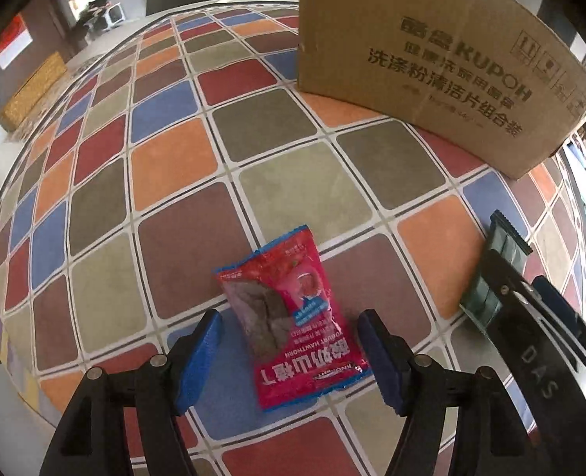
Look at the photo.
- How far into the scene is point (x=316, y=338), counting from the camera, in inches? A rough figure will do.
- 4 inches
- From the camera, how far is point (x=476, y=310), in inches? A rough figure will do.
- 4 inches
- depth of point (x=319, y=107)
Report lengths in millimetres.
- 174 millimetres
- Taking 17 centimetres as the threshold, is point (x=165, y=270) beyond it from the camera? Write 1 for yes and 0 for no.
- 0
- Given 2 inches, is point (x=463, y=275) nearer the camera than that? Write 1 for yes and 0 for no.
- 0
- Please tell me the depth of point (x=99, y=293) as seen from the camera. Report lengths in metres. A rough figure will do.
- 0.12 metres
